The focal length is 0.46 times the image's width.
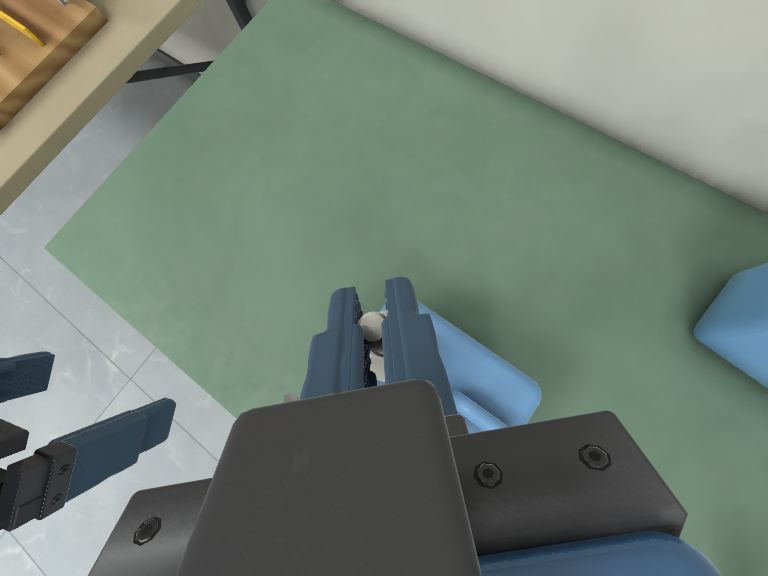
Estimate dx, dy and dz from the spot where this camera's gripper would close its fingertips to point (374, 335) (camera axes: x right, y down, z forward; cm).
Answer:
(0.0, 0.7, -2.8)

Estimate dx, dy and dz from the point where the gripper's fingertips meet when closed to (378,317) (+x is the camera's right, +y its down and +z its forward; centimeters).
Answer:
(0.1, 0.1, -2.7)

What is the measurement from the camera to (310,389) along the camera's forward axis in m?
0.103

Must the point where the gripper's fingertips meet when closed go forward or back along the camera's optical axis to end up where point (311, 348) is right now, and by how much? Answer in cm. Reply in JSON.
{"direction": "back", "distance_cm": 3.8}

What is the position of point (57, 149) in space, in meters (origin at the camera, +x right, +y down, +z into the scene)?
(-0.545, -0.231, 0.621)

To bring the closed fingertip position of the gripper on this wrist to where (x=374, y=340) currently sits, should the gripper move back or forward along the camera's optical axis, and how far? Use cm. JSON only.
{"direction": "back", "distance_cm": 2.9}

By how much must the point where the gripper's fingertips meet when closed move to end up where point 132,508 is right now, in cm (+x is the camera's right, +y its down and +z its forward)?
(-4.5, 3.3, -8.7)

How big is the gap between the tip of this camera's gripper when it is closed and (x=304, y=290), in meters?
0.413

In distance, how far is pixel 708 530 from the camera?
432 mm

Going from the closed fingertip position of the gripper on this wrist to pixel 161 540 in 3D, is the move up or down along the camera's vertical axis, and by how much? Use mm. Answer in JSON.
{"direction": "down", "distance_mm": 34}

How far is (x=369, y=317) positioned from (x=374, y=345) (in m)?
0.010

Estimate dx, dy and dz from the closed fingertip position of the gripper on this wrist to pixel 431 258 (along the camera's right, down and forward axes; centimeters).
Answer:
(7.3, -5.3, 38.8)

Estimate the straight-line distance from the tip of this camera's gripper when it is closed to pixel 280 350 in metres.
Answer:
0.413

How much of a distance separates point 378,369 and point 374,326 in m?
0.061

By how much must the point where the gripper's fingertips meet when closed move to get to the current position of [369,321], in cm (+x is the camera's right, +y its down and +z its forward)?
(-0.2, 0.2, -2.7)

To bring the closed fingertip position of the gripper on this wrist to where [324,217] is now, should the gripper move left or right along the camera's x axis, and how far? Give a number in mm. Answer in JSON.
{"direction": "left", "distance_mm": 90}

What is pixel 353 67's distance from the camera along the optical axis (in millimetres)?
645

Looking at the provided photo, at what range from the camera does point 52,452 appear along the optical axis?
0.567 feet

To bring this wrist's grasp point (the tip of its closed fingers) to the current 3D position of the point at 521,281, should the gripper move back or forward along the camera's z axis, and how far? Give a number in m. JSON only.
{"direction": "forward", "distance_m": 0.366}
